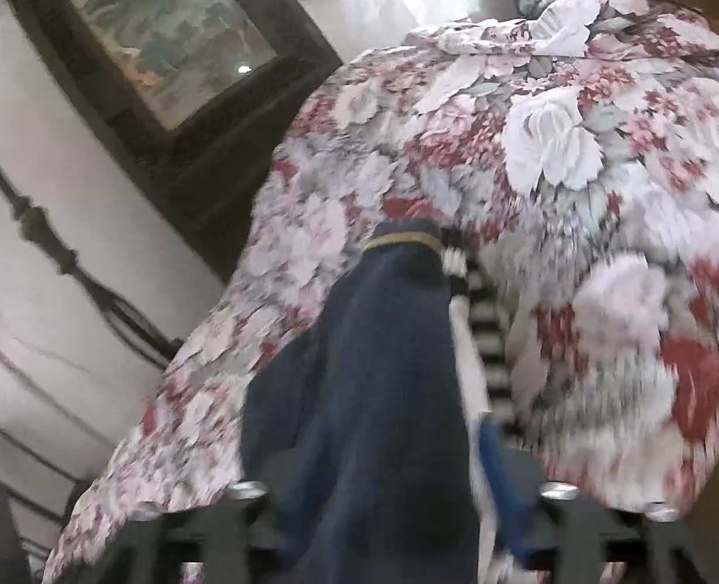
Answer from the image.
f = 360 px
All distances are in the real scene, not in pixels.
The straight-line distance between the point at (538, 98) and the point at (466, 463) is 27.0 centimeters.
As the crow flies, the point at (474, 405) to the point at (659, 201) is 17.7 centimeters.
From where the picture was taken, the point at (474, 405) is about 20.1 centimeters away.
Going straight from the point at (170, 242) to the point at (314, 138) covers 72.6 centimeters.
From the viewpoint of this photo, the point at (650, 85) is 16.4 centimeters away.
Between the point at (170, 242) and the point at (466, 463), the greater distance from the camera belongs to the point at (170, 242).
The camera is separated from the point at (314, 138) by 46.8 centimeters.
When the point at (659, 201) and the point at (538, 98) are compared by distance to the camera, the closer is the point at (659, 201).
